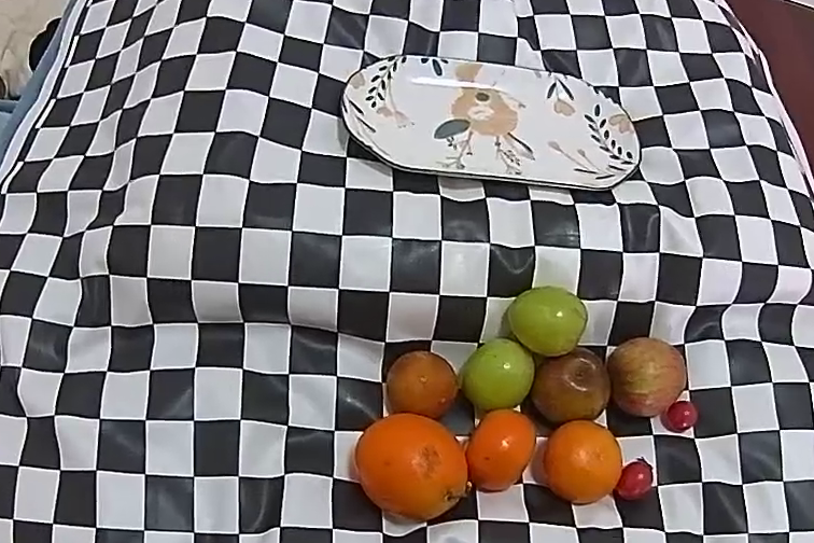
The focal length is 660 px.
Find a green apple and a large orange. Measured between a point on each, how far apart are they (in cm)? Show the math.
Green apple: pixel (497, 374), depth ≈ 51.0 cm
Large orange: pixel (411, 465), depth ≈ 46.3 cm
Gap in the image plane ≈ 9.4 cm
Depth gap = 51.0 − 46.3 = 4.7 cm
Straight-line distance = √(gap in the image plane² + depth gap²) = √(9.4² + 4.7²) = 10.5 cm
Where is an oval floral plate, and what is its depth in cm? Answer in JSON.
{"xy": [492, 131], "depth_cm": 57.6}
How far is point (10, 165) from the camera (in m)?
0.562
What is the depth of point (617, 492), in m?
0.509
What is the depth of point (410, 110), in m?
0.575
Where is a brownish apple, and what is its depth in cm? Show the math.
Position in the image: (570, 387)
Edges: (530, 393), (608, 381)
Size in pixels = √((608 − 530)² + (393 − 381)²) = 79 px
True size ≈ 6.4 cm
Depth = focal length × true size ÷ size in pixels = 660 × 6.4 ÷ 79 = 53.5 cm
